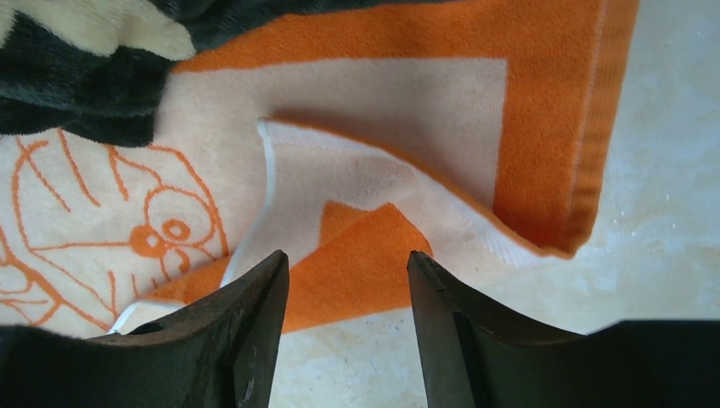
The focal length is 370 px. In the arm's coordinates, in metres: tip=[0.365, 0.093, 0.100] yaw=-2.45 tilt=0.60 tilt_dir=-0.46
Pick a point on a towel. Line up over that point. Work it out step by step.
Towel: at (379, 132)
Where the gripper would land: (387, 199)
Gap right in the image ≈ -0.007 m
Gap up in the image ≈ 0.039 m
Image right, in the arm's axes = (cos(yaw), sin(yaw)) = (cos(-2.45), sin(-2.45)) = (-0.770, -0.638)
Image up, in the arm's axes = (-sin(yaw), cos(yaw)) = (0.638, -0.770)
Move = gap right * image right + gap up * image up = -0.007 * (-0.770, -0.638) + 0.039 * (0.638, -0.770) = (0.030, -0.026) m
Goal = tip + move = (0.365, 0.093) + (0.030, -0.026) = (0.395, 0.067) m
Distance to move = sqrt(0.030^2 + (-0.026)^2) = 0.040 m
Lined up to begin with (within 0.02 m)? 0.040 >= 0.02, so no
